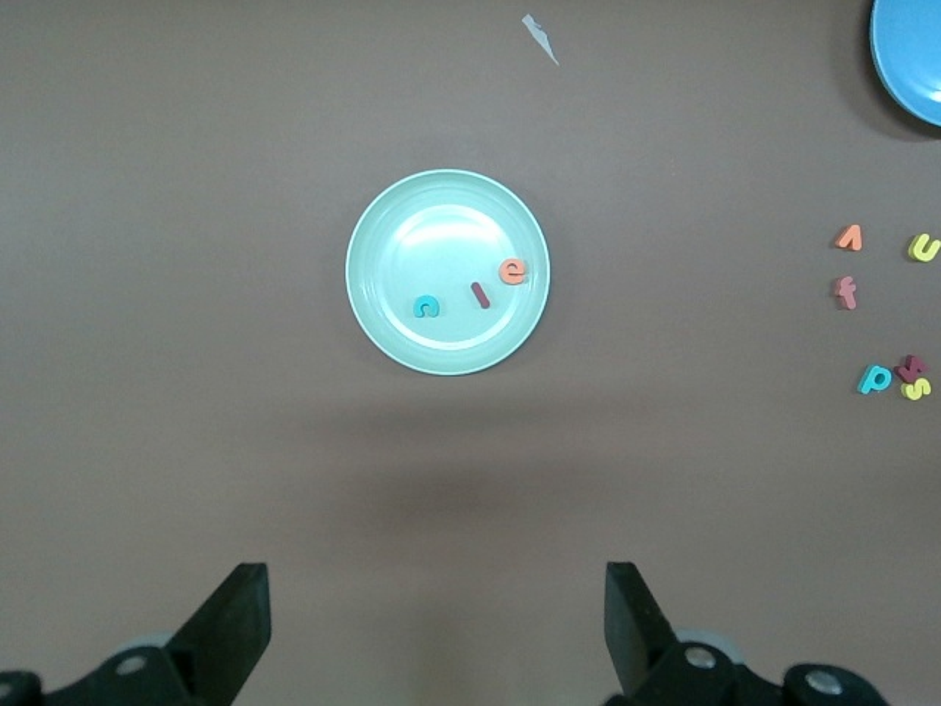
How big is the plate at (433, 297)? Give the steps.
Physical size ~ 19.8 cm
Edge pixels: (447, 169), (447, 374)
Apparent size = 374 - 169 = 205 px
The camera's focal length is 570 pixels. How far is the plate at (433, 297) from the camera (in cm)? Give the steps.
Depth = focal length * physical size / apparent size = 570 * 19.8 / 205 = 55.1 cm
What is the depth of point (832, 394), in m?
0.593
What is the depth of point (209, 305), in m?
0.581
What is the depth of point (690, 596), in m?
0.626
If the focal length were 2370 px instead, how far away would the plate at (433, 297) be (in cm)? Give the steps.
Depth = focal length * physical size / apparent size = 2370 * 19.8 / 205 = 228.9 cm
